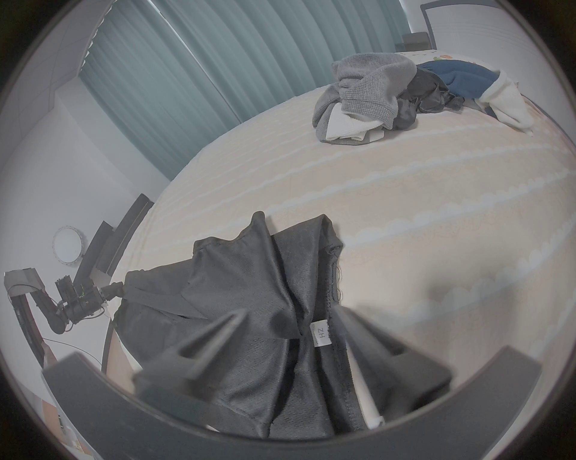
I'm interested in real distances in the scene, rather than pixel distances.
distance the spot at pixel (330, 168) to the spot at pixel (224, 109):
1.66 m
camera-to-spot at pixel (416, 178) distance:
0.14 m
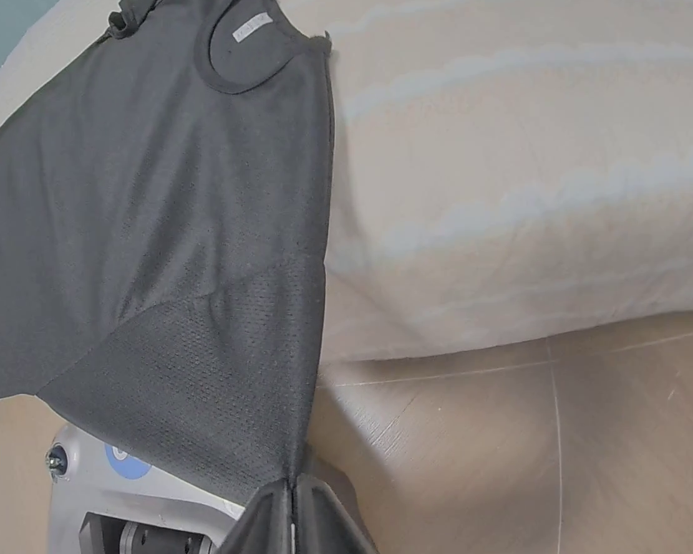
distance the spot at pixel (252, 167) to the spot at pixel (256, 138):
0.02 m
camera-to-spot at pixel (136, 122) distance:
0.21 m
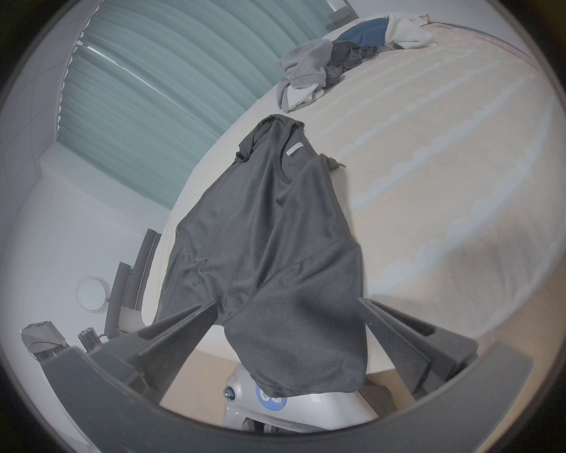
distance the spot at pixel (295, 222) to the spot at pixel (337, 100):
0.28 m
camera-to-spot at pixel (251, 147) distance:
0.38 m
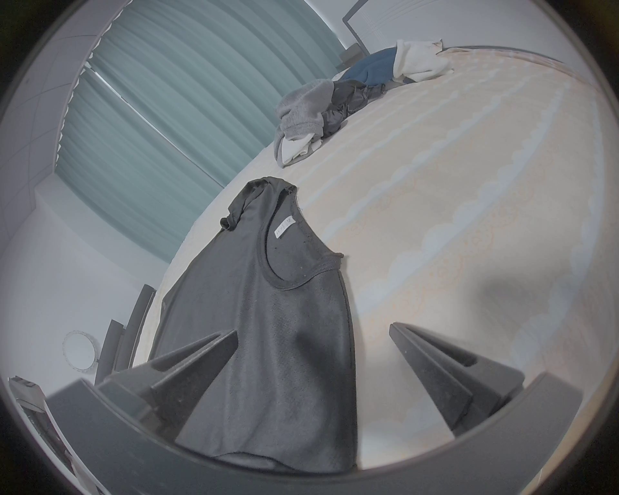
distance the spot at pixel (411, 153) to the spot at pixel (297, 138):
0.25 m
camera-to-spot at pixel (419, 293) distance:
0.08 m
